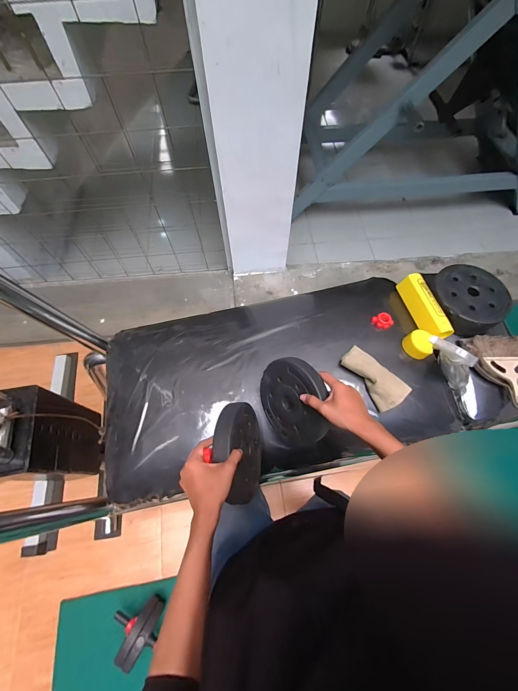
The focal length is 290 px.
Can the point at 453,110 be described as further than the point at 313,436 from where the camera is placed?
Yes

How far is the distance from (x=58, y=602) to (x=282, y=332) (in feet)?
4.065

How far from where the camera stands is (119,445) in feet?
2.311

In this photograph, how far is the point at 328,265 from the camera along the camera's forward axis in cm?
159.9

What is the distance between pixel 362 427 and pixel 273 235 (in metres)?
1.089

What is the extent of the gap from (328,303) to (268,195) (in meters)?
0.611

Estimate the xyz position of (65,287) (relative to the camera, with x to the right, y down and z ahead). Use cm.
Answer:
(-95.1, -28.3, 143.1)

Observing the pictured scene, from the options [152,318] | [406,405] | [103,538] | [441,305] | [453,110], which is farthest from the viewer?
[453,110]

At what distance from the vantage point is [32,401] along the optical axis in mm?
737

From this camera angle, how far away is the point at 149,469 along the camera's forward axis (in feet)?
2.203

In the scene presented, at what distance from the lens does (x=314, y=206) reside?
2.091m

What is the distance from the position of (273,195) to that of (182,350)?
2.482 ft

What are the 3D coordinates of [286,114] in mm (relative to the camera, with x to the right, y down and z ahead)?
(84, -715, 899)

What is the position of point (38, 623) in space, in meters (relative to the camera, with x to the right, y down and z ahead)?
(-0.756, 0.956, 0.998)

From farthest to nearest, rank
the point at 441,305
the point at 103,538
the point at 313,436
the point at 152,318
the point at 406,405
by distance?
the point at 152,318, the point at 103,538, the point at 441,305, the point at 406,405, the point at 313,436

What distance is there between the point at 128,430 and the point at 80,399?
865 mm

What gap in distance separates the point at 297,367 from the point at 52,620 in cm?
129.1

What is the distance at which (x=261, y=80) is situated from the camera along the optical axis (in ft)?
2.698

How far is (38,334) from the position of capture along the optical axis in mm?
1221

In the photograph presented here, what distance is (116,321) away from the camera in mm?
1488

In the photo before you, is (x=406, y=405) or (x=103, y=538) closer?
(x=406, y=405)

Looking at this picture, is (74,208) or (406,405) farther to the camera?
(74,208)

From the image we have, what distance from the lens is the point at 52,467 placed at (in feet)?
2.470
